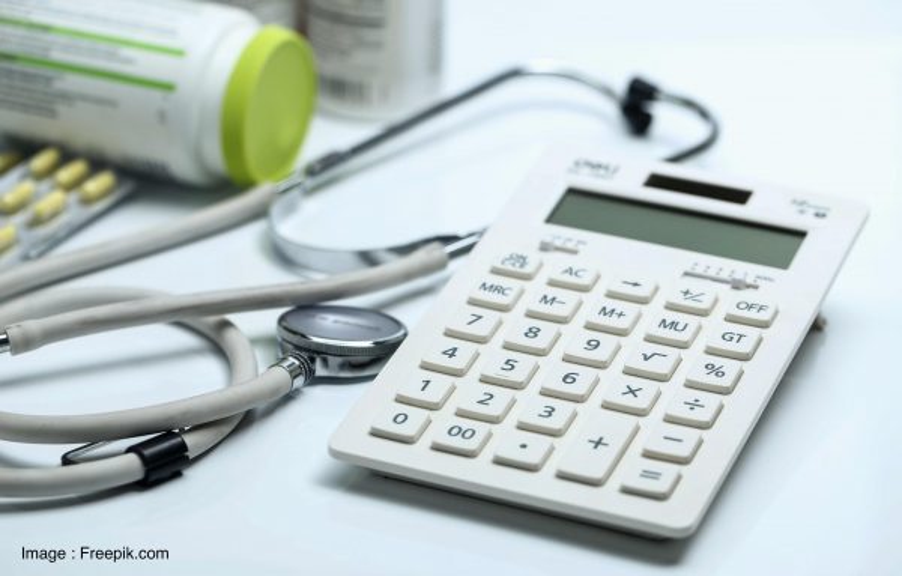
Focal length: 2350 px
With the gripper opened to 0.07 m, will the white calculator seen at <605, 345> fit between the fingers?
nope
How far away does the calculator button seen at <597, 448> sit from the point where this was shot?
about 0.723 m
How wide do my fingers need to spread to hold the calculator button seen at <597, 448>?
about 0.015 m
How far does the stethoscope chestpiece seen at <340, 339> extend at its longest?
about 0.042 m
